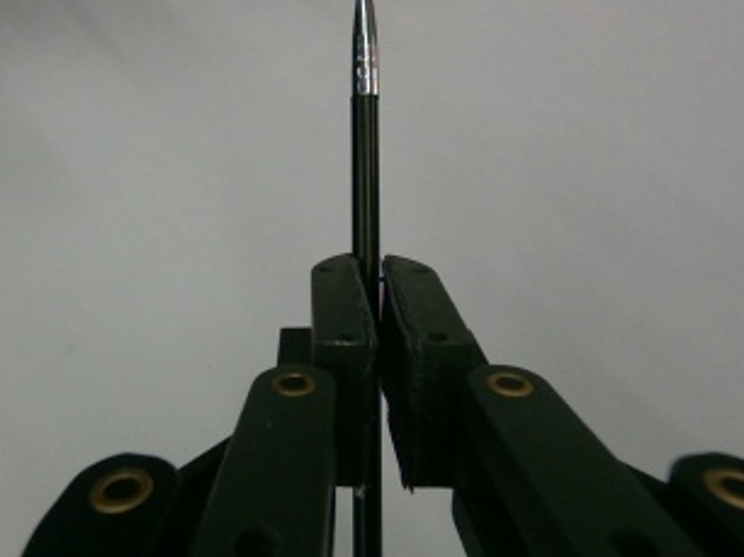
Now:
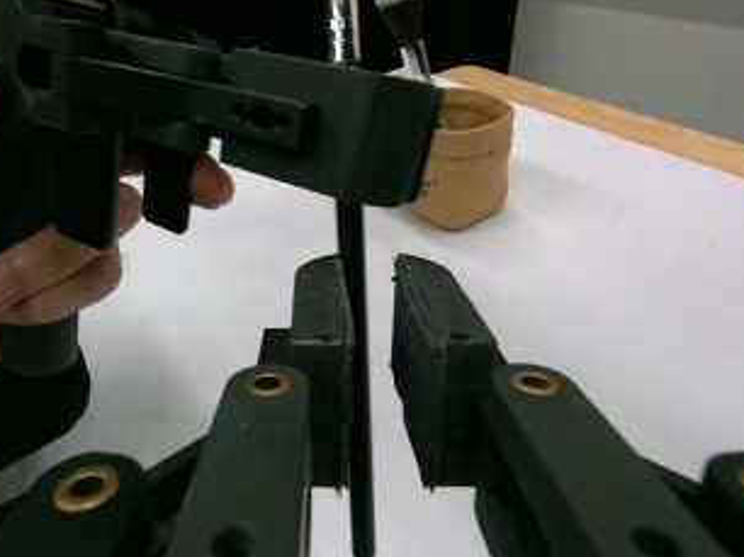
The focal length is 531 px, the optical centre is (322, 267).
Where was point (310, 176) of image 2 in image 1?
moved
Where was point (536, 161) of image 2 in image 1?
out of view
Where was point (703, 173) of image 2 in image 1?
out of view
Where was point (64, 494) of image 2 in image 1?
on the gripper
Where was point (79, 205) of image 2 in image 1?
moved
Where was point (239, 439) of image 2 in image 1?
on the gripper
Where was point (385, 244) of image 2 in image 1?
out of view
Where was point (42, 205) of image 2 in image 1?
out of view
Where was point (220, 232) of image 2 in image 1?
out of view
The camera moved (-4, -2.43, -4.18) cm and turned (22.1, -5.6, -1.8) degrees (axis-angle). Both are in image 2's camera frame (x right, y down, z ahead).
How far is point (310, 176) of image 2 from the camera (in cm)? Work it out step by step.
In image 1: it moved, so can't triangulate
Depth ≈ 10.5 cm
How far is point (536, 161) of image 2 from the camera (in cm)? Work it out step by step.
In image 1: out of view, so can't triangulate
Depth ≈ 44.4 cm
